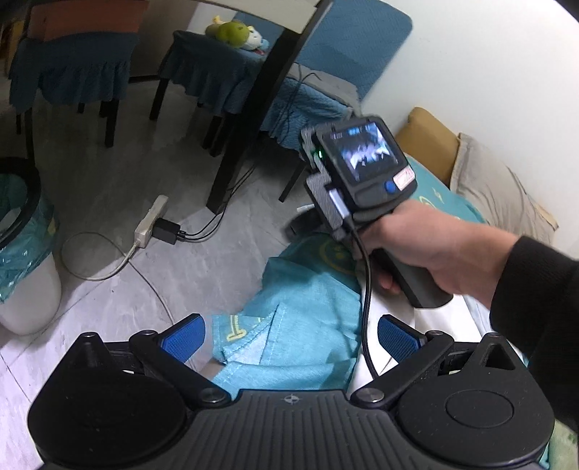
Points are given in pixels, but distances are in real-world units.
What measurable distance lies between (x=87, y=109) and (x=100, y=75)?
50.0 centimetres

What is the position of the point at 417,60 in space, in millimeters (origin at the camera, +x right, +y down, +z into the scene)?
(524, -813, 838)

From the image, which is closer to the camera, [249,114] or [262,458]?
[262,458]

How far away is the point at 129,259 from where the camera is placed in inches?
22.98

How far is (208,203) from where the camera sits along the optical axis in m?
0.80

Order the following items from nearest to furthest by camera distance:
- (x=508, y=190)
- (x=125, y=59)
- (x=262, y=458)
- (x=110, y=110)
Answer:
(x=262, y=458) < (x=125, y=59) < (x=110, y=110) < (x=508, y=190)

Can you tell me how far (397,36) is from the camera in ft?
2.61

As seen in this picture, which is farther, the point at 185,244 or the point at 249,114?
the point at 185,244

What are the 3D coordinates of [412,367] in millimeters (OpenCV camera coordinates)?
(37, 35, 72)

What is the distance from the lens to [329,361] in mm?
200

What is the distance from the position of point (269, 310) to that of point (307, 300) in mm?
37

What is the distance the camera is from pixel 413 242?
0.21 m

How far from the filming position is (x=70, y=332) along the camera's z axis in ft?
1.35

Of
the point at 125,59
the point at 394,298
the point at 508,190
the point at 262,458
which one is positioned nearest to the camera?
the point at 262,458

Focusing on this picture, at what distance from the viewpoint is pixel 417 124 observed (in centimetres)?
87.6

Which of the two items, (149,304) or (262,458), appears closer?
(262,458)

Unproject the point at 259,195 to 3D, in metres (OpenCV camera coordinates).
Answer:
(-0.122, -0.207, 0.962)

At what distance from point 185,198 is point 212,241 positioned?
185 millimetres

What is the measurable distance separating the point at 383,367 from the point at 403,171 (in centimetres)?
17.3

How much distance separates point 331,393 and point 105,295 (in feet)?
2.05

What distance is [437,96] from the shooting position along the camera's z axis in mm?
878

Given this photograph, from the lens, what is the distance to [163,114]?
1.02 metres

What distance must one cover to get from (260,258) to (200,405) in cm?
72.9
